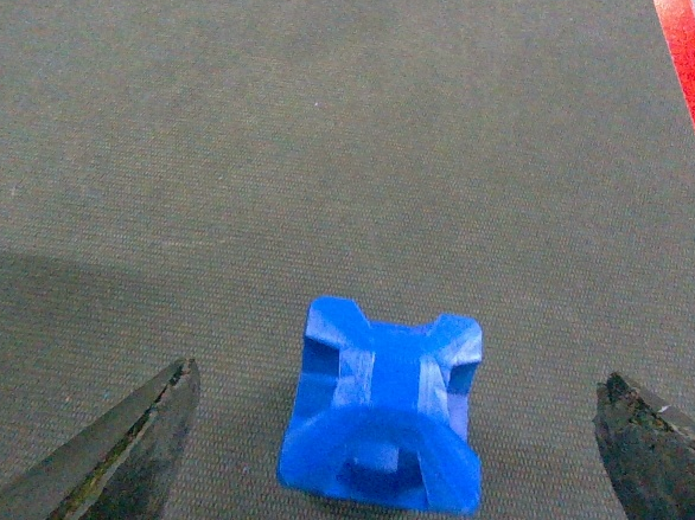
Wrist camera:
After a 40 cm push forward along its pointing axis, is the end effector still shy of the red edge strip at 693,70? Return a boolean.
false

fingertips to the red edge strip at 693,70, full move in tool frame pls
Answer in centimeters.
18.9 cm to the right, 2.0 cm up and 21.9 cm forward

